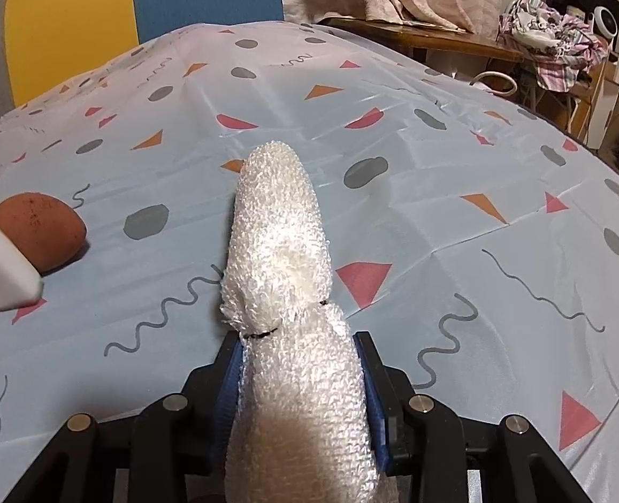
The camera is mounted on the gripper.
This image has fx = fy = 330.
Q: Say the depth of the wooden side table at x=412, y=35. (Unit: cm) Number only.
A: 61.1
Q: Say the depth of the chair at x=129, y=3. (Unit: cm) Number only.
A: 52.9
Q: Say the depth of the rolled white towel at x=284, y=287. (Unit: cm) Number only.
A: 10.9
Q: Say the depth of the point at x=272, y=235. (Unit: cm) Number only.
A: 12.6
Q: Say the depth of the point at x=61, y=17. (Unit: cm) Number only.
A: 47.1
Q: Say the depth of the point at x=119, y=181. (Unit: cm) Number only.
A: 21.2
